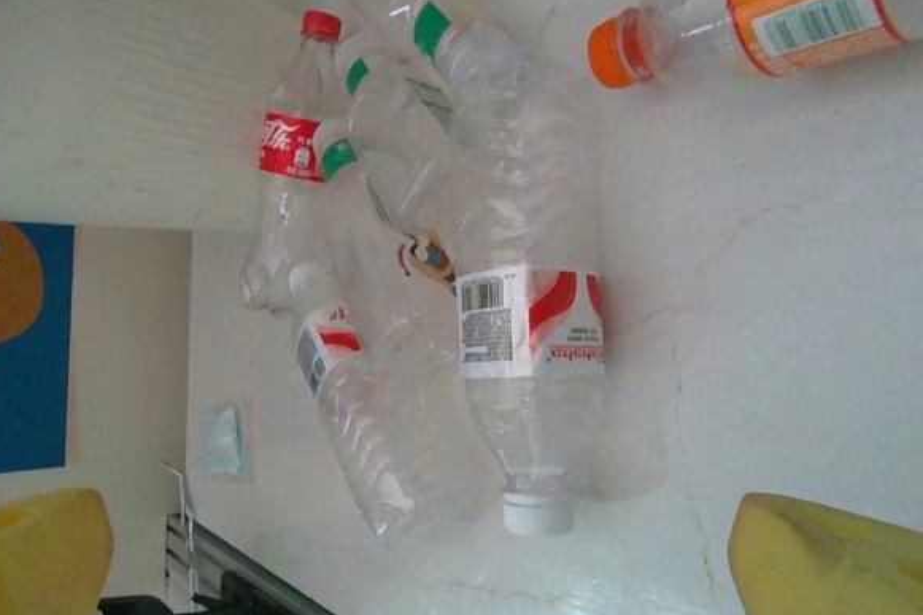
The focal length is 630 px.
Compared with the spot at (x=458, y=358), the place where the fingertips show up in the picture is lower.
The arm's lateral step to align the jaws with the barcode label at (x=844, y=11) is 0.128 meters to the right.
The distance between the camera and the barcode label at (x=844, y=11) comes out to 0.187 meters.
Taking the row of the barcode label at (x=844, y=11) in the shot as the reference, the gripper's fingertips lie below it.
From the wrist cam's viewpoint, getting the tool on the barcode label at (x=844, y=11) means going up.
